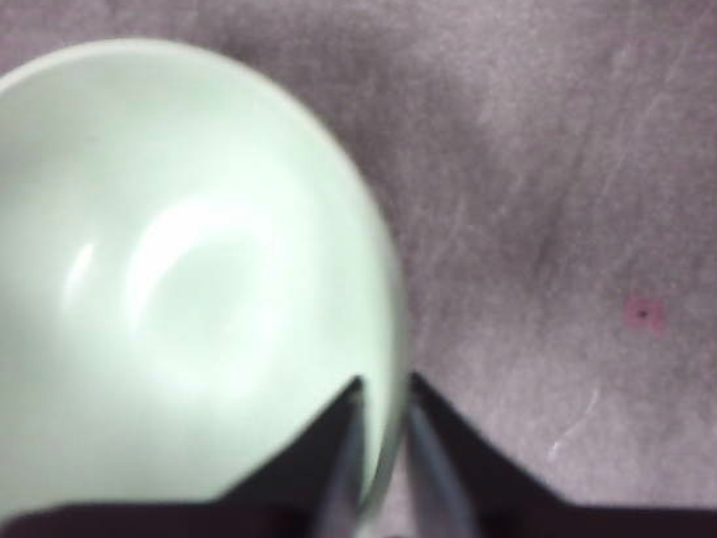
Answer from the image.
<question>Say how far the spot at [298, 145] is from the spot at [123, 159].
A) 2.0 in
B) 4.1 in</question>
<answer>A</answer>
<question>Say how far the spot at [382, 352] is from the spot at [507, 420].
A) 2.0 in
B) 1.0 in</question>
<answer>A</answer>
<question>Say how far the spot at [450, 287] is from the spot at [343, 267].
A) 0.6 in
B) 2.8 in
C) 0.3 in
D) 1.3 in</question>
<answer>D</answer>
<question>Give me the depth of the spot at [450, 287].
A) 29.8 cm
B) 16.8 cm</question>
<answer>B</answer>
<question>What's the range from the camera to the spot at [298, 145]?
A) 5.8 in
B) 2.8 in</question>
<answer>A</answer>
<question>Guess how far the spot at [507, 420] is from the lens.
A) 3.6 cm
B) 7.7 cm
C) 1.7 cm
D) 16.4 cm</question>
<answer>D</answer>
